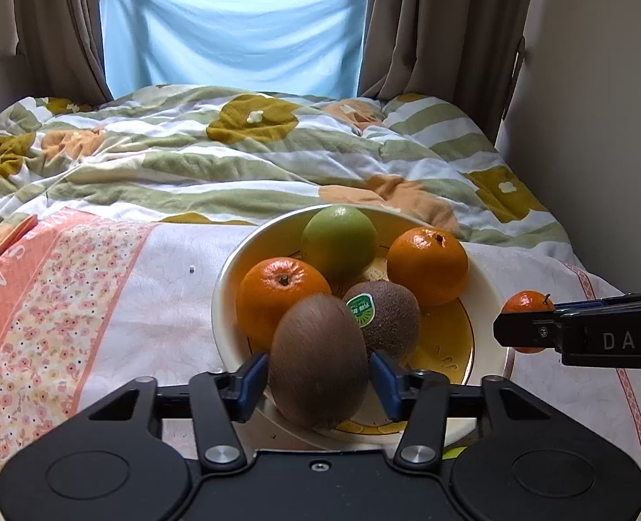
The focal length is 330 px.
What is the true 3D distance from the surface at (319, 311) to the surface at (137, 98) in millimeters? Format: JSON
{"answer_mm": 1308}
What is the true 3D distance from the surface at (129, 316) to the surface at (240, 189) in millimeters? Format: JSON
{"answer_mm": 465}
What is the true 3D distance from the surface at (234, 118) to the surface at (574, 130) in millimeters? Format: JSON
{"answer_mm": 1054}
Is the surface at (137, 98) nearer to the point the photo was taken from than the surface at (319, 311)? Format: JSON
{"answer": false}
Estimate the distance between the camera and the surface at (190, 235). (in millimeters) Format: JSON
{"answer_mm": 289}
